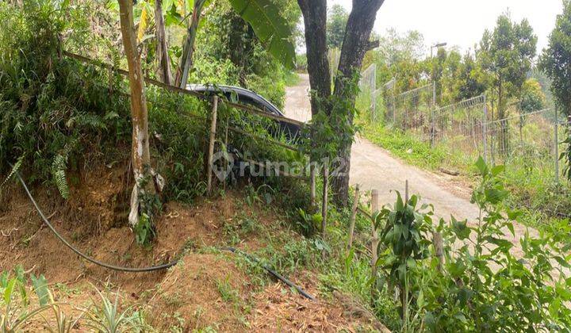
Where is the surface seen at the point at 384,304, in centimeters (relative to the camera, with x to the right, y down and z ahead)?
(85, 120, 397)

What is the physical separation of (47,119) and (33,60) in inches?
26.2

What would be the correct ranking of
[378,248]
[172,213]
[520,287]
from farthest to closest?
[172,213], [378,248], [520,287]

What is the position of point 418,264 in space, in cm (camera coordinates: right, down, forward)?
(98, 72, 338)

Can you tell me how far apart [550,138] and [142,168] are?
30.4 feet

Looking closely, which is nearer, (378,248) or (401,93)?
(378,248)

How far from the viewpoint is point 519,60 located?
12.9m

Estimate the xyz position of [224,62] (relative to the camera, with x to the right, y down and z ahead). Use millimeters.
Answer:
(-1576, -2675, 11758)

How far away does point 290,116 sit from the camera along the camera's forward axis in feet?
52.6

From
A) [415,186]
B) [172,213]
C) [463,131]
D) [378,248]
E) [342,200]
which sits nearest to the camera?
[378,248]

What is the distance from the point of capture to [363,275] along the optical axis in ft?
14.2

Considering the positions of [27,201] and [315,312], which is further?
[27,201]

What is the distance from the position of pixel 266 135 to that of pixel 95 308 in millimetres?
2639

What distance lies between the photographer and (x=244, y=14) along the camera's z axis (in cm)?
560

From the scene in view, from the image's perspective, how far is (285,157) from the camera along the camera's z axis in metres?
5.35

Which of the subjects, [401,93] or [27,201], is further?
[401,93]

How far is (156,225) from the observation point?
439cm

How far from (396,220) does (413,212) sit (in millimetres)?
143

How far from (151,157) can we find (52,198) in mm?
1111

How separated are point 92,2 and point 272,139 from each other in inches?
200

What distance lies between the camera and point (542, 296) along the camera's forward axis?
9.90 ft

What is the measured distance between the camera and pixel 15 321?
276 cm

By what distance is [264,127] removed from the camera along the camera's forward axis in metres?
5.48
